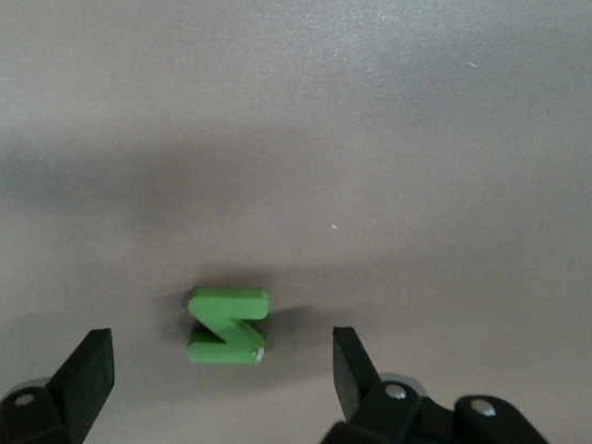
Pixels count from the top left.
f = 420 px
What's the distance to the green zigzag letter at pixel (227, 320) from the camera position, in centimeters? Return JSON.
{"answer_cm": 16.7}

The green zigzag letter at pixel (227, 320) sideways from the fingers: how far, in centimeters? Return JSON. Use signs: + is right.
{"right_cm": 0.2}

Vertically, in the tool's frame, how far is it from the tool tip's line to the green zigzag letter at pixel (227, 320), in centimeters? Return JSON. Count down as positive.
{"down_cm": -0.6}

